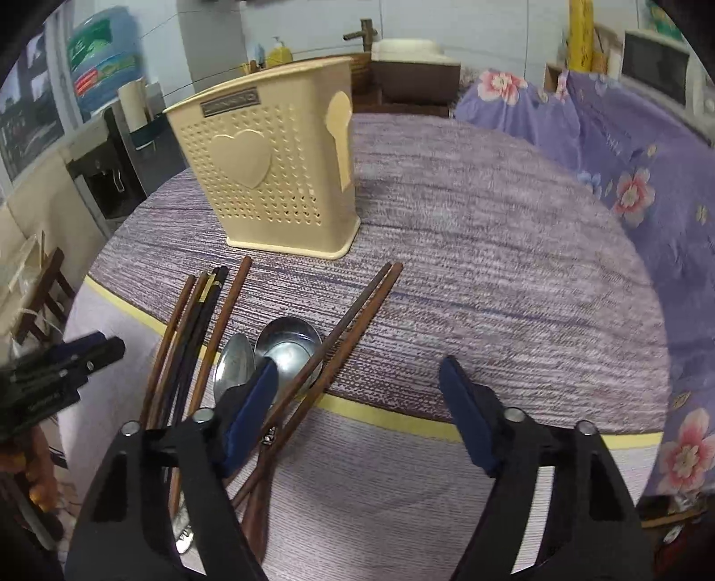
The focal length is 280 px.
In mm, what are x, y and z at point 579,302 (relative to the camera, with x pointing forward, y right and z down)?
(175, 186, 12)

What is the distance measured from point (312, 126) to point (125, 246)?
35.9 centimetres

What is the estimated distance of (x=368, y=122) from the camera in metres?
0.470

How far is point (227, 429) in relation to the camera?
0.066m

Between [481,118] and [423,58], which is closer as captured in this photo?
[423,58]

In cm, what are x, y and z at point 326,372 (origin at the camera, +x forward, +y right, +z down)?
(16.0, -1.9, 5.1)

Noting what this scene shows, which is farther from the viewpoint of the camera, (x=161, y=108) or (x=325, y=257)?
(x=161, y=108)

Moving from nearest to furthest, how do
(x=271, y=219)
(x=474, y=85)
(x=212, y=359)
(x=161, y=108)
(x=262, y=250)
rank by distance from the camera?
(x=212, y=359) → (x=271, y=219) → (x=262, y=250) → (x=474, y=85) → (x=161, y=108)

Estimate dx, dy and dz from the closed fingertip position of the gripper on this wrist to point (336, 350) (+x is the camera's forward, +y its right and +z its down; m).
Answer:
(0.042, -0.015, 0.003)

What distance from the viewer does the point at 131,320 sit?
0.209 meters

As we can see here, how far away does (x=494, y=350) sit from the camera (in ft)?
0.542

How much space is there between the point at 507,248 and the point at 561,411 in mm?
150

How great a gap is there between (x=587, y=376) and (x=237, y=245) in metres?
0.325

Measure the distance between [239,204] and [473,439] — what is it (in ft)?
0.768

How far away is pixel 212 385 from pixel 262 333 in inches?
2.22

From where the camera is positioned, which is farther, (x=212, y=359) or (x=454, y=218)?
(x=454, y=218)

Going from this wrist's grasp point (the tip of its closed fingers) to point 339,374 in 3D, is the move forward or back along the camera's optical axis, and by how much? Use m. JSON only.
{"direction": "forward", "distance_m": 0.039}

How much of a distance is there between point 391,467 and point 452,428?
42 millimetres

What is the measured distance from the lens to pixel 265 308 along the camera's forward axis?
0.206m

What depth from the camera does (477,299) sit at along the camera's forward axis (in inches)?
7.62

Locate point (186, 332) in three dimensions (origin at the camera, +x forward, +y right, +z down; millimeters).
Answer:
(190, -140, 36)

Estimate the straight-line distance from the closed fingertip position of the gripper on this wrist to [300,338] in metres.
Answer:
0.052

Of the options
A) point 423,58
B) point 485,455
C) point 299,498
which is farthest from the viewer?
point 423,58

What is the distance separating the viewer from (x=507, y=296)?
191 mm

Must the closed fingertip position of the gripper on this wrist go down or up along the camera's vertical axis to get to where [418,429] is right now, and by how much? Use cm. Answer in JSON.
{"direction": "down", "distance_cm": 4.4}

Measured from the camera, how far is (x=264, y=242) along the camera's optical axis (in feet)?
0.800

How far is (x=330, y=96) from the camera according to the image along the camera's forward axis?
0.138m
